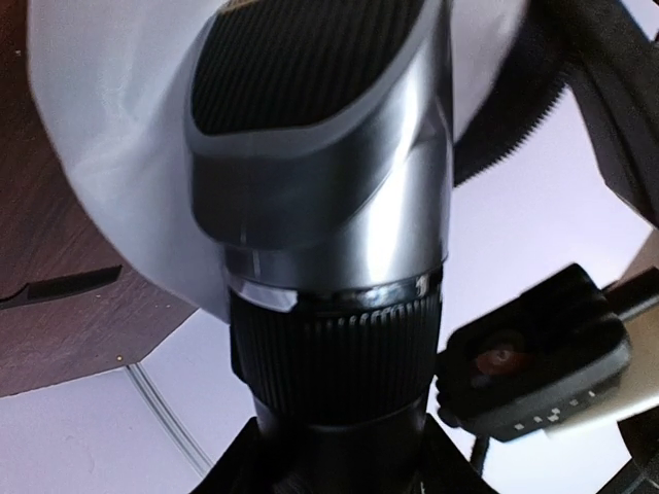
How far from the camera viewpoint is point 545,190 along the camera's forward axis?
2.048 feet

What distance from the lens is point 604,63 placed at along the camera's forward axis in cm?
4.0

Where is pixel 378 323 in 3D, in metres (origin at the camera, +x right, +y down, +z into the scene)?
(0.007, 0.012, 0.053)

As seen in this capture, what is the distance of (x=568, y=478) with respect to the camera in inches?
22.53

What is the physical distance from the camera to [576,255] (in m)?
0.606

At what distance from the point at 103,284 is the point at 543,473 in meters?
0.910

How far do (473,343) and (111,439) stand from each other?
693mm

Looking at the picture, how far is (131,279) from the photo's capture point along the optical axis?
1.175 feet

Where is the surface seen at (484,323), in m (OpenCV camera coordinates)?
(0.045, 0.024, 0.097)

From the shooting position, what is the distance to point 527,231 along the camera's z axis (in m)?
0.622

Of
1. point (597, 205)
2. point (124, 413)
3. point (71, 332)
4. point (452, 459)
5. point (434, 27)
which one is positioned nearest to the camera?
point (434, 27)

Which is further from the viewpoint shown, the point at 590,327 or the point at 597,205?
the point at 597,205

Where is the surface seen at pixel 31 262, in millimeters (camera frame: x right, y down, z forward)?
(-244, 15, 208)

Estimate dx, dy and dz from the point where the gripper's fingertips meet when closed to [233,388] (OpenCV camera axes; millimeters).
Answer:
(-207, 238, 558)

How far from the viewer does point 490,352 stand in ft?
0.288

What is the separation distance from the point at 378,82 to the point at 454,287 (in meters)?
0.634

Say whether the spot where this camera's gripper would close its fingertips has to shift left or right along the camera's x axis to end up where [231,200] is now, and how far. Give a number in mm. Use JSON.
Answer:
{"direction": "left", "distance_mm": 17}

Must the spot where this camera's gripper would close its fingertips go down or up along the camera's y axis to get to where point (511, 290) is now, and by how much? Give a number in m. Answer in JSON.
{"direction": "down", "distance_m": 0.035}

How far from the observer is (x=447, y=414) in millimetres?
83

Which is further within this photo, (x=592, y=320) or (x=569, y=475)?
(x=569, y=475)

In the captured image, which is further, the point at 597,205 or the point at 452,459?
the point at 597,205

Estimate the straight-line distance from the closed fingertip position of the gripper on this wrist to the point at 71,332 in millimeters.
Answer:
409

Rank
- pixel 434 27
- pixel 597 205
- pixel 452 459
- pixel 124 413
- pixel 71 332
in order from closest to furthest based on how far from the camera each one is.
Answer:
pixel 434 27
pixel 452 459
pixel 71 332
pixel 124 413
pixel 597 205

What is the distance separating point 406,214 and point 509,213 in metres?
0.671

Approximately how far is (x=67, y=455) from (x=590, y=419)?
2.172 feet

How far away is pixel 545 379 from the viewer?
6.8cm
